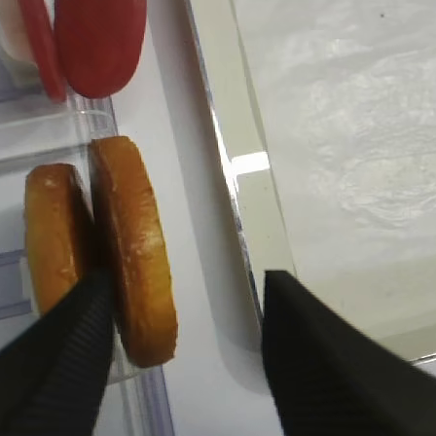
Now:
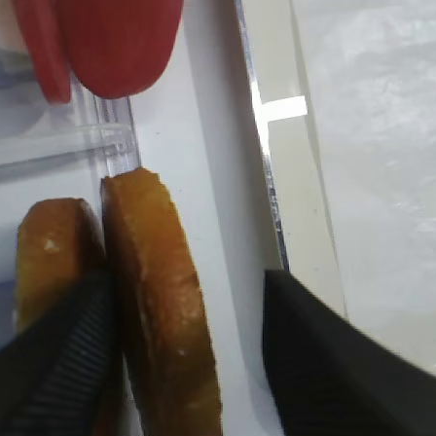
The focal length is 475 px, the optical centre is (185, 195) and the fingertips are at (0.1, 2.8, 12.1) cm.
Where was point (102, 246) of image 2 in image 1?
[90, 207]
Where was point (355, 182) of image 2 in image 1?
[297, 165]
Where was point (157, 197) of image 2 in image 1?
[126, 145]
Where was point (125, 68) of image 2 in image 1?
[104, 72]
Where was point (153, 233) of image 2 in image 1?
[123, 163]
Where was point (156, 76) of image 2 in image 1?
[129, 77]
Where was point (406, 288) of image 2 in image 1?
[344, 250]
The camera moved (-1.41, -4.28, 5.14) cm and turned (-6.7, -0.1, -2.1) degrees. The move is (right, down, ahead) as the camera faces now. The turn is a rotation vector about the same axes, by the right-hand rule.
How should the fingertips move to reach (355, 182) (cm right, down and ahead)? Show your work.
Same point in image 1: (297, 165)
Lens distortion: small
With the camera's turn undone = (297, 165) rotated by (6.7, 0.1, 2.1) degrees = (302, 113)
Shift in y = 113 - 182 = -69 px
Pixels from centre = 113 - 195 = -82 px
Depth = (focal length · move down - pixels from centre · move ahead) / shift = (475 · (-4.28) - (-82) · 5.14) / (-69) = (-2033 - (-421.48)) / (-69) = -1611.52 / (-69) = 23.4 cm
Right of the camera = (x - centre x) · depth / focal length = (355 - 185) · 23.4 / 475 = 8.4 cm
Down from the camera = (y - centre y) · depth / focal length = (182 - 195) · 23.4 / 475 = -0.6 cm
From the fingertips = (right, down, depth) - fingertips = (8.4, -0.6, 23.4) - (0.1, 2.8, 12.1) = (8.3, -3.4, 11.3) cm
If I closed now, would that point be between the fingertips? no
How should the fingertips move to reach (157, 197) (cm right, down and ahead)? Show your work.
Same point in image 1: (126, 145)
Lens distortion: small
With the camera's turn undone = (126, 145) rotated by (6.7, 0.1, 2.1) degrees = (129, 86)
Shift in y = 86 - 197 = -111 px
Pixels from centre = 86 - 195 = -109 px
Depth = (focal length · move down - pixels from centre · move ahead) / shift = (475 · (-4.28) - (-109) · 5.14) / (-111) = (-2033 - (-560.26)) / (-111) = -1472.74 / (-111) = 13.3 cm
Right of the camera = (x - centre x) · depth / focal length = (157 - 185) · 13.3 / 475 = -0.8 cm
Down from the camera = (y - centre y) · depth / focal length = (197 - 195) · 13.3 / 475 = 0.1 cm
From the fingertips = (right, down, depth) - fingertips = (-0.8, 0.1, 13.3) - (0.1, 2.8, 12.1) = (-0.9, -2.7, 1.2) cm
If I closed now, would that point be between the fingertips? no
